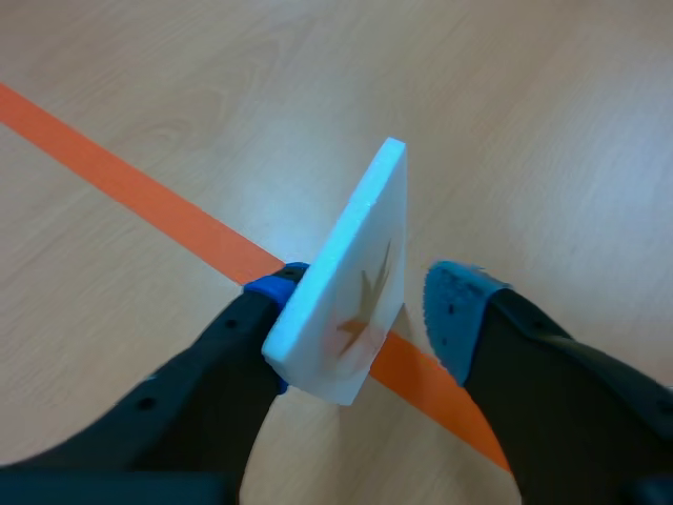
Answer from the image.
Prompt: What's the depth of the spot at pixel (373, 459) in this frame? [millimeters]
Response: 146 mm.

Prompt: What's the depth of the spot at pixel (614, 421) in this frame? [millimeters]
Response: 72 mm.

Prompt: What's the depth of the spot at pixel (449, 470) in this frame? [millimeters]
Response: 143 mm.

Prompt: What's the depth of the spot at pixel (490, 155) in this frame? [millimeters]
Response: 205 mm.

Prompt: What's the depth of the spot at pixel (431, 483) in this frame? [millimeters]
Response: 142 mm.

